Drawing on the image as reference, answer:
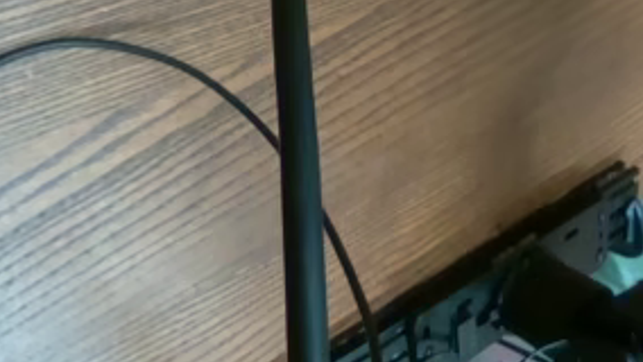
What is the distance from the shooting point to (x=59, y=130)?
333mm

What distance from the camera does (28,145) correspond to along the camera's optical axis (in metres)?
0.327

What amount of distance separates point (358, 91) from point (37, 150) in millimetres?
180

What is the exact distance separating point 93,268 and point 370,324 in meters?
0.187

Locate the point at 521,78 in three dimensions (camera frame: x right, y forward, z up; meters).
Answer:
(0.137, 0.502, 0.070)

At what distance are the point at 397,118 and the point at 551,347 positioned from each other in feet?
0.573

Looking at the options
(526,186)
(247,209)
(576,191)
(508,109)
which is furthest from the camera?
(576,191)

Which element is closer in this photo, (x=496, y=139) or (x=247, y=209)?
(x=247, y=209)

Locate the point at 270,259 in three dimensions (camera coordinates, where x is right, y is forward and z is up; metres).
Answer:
(-0.030, 0.431, -0.046)

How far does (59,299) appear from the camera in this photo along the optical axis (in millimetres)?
363

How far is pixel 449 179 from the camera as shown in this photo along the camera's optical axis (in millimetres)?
496

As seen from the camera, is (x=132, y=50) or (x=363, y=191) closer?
(x=132, y=50)

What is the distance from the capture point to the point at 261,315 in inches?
17.42

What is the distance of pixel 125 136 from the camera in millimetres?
352

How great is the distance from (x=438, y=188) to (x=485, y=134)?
5.0 centimetres

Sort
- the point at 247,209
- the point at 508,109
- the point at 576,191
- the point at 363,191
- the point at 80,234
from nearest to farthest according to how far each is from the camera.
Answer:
1. the point at 80,234
2. the point at 247,209
3. the point at 363,191
4. the point at 508,109
5. the point at 576,191

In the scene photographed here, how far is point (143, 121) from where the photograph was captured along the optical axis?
355 millimetres

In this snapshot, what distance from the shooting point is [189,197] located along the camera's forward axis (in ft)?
1.260

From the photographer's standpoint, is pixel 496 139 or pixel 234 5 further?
pixel 496 139

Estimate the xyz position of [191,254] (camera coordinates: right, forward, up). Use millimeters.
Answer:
(-70, 398, -40)

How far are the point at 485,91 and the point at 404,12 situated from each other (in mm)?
95

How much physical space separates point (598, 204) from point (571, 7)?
160 millimetres

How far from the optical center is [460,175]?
0.500m
